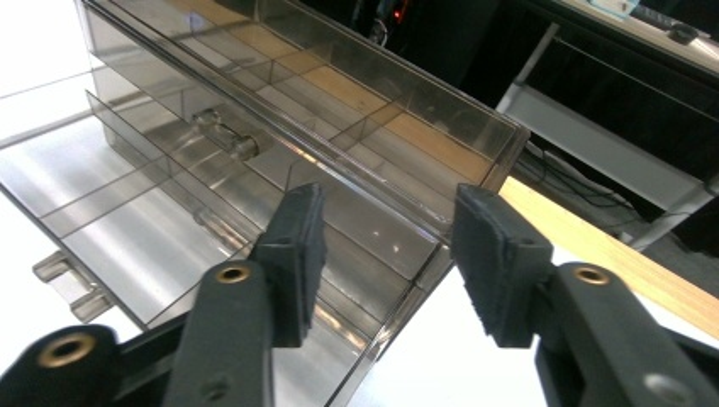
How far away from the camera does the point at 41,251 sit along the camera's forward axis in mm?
195

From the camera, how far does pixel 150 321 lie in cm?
18.6

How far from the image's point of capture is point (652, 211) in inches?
60.27

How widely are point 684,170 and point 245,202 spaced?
164.7cm

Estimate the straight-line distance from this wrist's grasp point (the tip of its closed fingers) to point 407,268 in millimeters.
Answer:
50

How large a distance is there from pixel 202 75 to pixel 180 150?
0.06 metres

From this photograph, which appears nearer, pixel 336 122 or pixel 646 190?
pixel 336 122

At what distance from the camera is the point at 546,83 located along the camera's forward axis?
1.39 meters

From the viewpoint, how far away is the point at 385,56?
0.24 metres

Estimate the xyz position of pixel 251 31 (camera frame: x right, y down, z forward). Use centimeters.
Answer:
(-8.3, -13.3, 28.5)

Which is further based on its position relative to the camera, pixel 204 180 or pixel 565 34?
pixel 565 34

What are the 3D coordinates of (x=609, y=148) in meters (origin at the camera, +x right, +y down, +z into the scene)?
(0.954, -0.208, 1.392)

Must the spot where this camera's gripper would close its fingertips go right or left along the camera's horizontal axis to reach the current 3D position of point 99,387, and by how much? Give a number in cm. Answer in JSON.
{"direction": "left", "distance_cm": 4.6}

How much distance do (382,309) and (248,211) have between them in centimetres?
8.7

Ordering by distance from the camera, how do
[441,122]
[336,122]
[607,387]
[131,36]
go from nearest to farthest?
1. [607,387]
2. [131,36]
3. [441,122]
4. [336,122]

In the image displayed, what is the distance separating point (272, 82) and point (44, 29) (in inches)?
9.02

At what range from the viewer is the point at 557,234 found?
35.9 centimetres

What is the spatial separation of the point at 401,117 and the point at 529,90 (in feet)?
4.56

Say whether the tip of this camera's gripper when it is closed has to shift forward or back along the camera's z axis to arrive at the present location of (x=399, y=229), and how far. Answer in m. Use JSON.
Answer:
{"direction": "forward", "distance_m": 0.035}

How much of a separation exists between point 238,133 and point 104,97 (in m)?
0.12

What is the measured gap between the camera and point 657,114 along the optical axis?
125.6cm

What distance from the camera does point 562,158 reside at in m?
1.80

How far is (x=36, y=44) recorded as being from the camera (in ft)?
1.02

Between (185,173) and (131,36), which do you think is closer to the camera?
(131,36)

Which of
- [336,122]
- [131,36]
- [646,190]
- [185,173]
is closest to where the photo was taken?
[131,36]

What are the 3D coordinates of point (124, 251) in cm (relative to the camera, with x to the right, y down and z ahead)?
(-13.3, 2.8, 20.8)

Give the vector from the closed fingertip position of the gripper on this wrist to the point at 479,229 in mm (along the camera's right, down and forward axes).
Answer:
(19, 0, -27)
